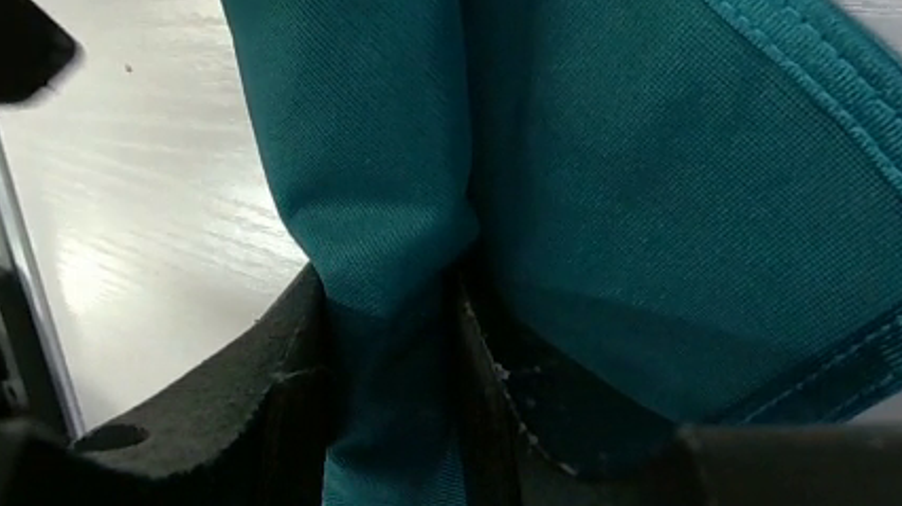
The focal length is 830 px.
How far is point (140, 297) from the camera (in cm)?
24.2
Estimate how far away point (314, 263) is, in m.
0.126
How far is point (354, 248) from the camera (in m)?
0.121
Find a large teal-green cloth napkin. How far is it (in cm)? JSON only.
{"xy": [515, 43], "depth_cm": 12.3}
